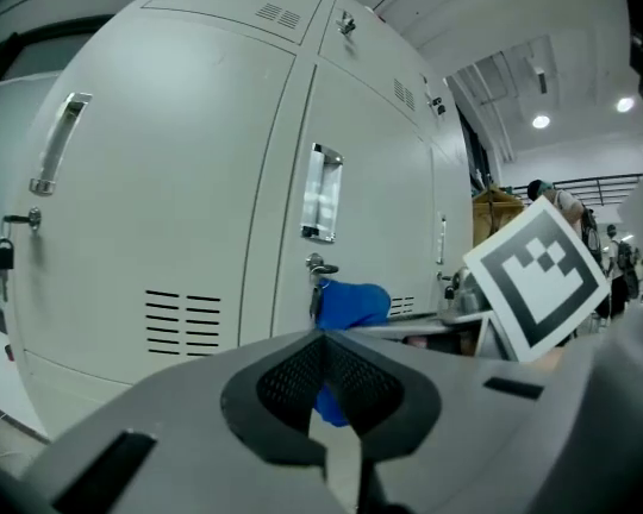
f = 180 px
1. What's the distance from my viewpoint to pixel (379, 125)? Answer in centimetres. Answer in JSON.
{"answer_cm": 23.7}
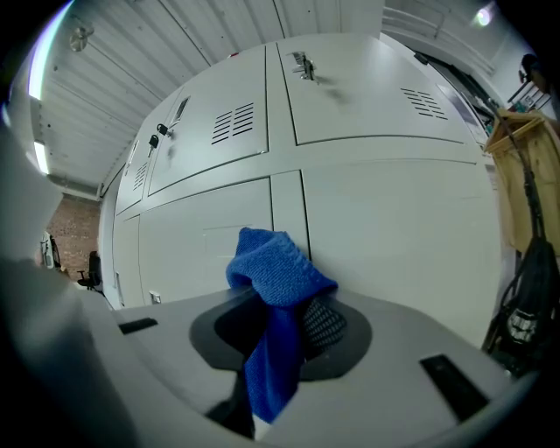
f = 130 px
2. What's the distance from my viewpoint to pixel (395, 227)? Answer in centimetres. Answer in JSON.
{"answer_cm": 9.6}
